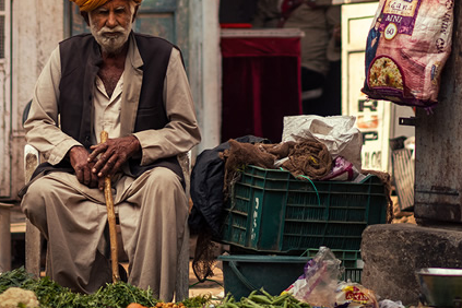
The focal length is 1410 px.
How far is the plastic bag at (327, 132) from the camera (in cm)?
664.1
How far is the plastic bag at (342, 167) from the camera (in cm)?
646.5
